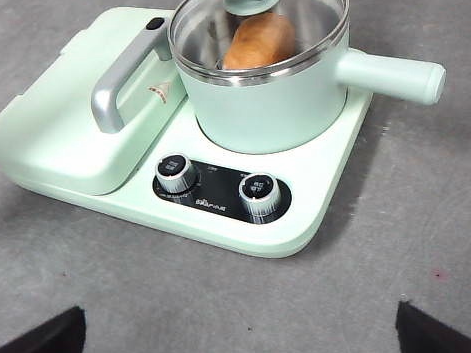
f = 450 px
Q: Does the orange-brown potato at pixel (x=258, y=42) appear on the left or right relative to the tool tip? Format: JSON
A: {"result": "right"}
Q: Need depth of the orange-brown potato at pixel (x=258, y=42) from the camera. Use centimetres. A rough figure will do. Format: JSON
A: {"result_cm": 38}
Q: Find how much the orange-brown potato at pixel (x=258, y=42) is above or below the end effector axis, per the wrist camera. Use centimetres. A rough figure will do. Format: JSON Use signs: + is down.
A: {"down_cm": -7}
